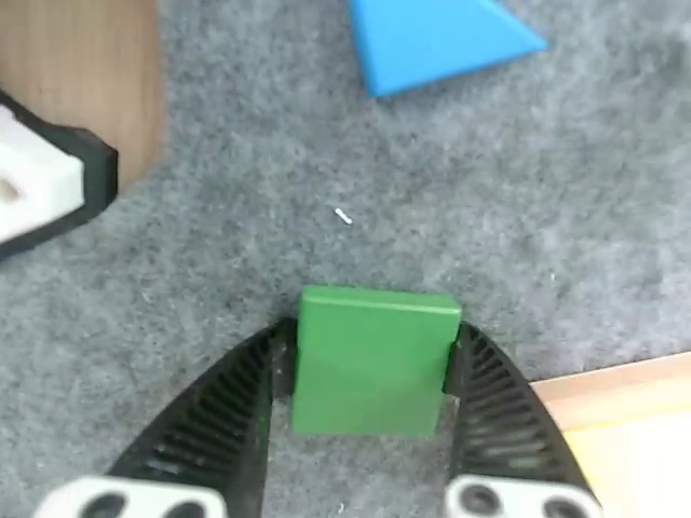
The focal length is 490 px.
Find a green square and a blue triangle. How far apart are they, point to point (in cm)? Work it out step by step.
Green square: pixel (373, 360), depth ~ 11.5 cm
Blue triangle: pixel (437, 39), depth ~ 9.5 cm
Gap across the image ~ 6.8 cm
Depth gap = 11.5 - 9.5 = 2.0 cm
Straight-line distance = sqrt(gap across the image**2 + depth gap**2) = sqrt(6.8**2 + 2.0**2) = 7.1 cm
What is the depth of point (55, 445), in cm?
13.3
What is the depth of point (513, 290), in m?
0.13
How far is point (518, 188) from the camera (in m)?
0.12
